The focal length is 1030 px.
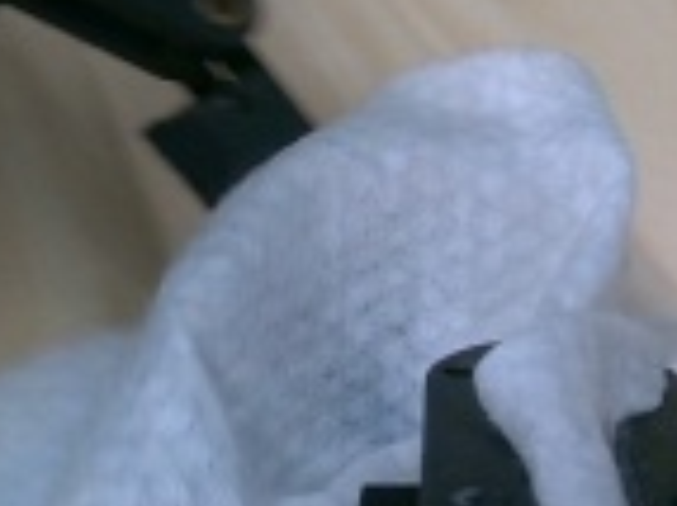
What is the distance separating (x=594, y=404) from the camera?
0.085 meters

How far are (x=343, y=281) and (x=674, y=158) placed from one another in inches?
3.33

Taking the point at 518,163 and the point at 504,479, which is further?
the point at 518,163

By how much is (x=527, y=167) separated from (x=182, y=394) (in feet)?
0.125

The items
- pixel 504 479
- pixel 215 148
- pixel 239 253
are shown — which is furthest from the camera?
pixel 215 148

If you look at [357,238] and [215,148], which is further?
[215,148]

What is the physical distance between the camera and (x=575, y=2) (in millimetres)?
183

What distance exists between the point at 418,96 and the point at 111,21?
1.59 inches

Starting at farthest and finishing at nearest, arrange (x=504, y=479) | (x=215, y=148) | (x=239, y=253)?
(x=215, y=148)
(x=239, y=253)
(x=504, y=479)

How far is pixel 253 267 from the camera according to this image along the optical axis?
97 mm

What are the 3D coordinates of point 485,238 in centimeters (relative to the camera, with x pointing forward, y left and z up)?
(9.8, -1.4, 0.1)

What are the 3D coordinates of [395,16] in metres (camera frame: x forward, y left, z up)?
(0.186, -0.011, 0.041)

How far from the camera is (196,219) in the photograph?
0.167 metres

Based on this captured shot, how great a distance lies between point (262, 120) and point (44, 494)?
0.055 m

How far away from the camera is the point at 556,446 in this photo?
8.0cm

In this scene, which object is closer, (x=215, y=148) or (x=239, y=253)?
(x=239, y=253)

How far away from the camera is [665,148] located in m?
0.164

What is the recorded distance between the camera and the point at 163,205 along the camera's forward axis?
169 mm

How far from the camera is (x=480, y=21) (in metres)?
0.183

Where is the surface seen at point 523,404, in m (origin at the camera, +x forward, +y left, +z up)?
(0.084, -0.016, -0.013)

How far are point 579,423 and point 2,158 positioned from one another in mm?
126

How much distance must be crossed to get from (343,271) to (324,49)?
0.304 feet

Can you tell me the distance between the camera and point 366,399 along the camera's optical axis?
99 mm
